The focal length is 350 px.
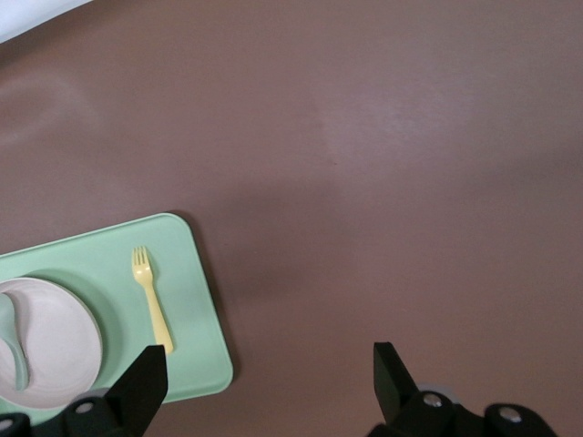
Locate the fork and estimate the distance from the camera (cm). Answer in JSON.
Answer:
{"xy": [151, 300], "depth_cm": 49.0}

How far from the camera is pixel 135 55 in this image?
1.456 feet

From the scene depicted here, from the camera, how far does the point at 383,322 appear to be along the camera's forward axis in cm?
48.0

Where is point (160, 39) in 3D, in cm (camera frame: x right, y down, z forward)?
(-16.7, -22.6, 43.8)

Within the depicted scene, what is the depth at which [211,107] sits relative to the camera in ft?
1.47

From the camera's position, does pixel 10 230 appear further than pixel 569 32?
Yes

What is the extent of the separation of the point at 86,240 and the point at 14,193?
122mm

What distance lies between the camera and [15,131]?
0.47 m

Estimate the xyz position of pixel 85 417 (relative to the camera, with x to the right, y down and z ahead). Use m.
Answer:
(-0.059, 0.056, 0.098)

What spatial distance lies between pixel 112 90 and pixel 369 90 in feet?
1.08

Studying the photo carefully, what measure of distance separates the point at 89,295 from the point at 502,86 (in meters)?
0.61

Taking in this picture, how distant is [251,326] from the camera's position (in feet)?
1.62

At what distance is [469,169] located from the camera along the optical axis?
0.44m

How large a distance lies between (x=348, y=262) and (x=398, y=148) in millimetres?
160

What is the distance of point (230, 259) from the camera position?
0.48 m

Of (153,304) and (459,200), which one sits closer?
(459,200)

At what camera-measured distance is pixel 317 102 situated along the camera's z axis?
43.8cm
